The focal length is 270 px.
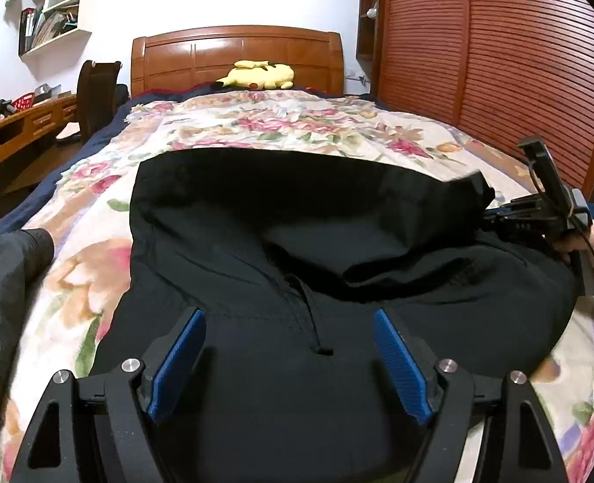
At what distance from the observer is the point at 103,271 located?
224 millimetres

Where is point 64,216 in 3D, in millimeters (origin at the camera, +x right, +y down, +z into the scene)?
(-361, -41, 300)

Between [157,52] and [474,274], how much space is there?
179.6 centimetres

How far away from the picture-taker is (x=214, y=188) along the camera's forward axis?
184 millimetres

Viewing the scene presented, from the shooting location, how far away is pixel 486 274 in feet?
0.56

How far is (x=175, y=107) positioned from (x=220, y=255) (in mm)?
1219

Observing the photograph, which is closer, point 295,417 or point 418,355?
point 418,355

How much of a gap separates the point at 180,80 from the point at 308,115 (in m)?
0.95

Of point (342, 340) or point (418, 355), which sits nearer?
point (418, 355)

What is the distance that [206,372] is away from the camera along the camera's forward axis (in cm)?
11.6

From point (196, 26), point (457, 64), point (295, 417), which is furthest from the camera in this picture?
point (196, 26)

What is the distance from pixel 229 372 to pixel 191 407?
0.089 feet

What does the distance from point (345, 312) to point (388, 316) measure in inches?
2.33

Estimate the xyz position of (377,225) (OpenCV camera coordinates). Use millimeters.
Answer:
(60, -12, 193)

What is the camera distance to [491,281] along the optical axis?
16.7cm

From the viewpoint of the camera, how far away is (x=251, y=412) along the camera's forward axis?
10.4 cm

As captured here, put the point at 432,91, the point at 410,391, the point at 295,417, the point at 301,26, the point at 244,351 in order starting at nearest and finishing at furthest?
the point at 410,391 < the point at 295,417 < the point at 244,351 < the point at 432,91 < the point at 301,26

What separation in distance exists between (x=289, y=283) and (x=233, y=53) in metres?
1.66

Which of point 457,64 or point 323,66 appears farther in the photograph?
point 323,66

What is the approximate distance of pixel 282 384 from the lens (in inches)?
4.62

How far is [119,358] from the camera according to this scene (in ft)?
0.34

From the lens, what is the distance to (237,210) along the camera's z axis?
0.620 ft

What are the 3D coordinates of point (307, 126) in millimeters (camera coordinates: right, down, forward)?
(33, -351, 763)
